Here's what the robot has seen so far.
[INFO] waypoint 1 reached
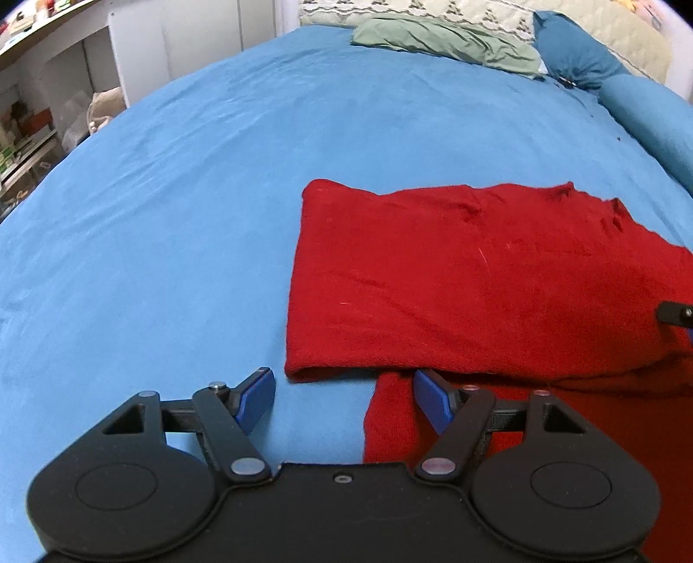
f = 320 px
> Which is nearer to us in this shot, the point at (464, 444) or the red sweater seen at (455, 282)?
The point at (464, 444)
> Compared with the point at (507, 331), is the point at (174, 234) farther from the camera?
Yep
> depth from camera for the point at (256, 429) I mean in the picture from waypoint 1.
142 mm
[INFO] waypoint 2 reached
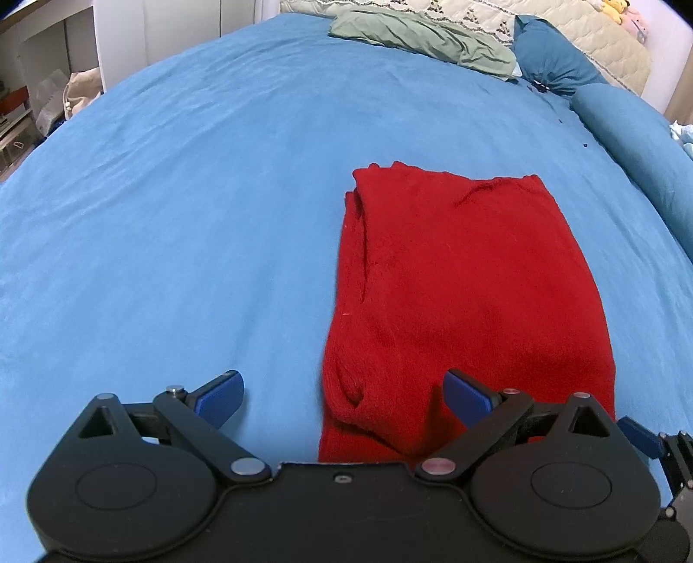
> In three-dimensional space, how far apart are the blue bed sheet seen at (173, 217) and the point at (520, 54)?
1340 mm
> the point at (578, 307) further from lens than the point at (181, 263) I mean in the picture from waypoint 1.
Nope
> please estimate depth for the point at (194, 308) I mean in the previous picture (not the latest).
183 mm
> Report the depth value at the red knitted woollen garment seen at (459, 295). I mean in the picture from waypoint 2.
200 mm
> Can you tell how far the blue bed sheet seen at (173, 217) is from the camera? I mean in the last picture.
235 mm
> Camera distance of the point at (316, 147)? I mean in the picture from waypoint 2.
322 mm
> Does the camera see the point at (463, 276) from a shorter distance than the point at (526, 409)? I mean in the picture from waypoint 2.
Nope
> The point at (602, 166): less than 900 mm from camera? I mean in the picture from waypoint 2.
Yep
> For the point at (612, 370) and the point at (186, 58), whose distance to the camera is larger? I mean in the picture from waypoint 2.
The point at (186, 58)
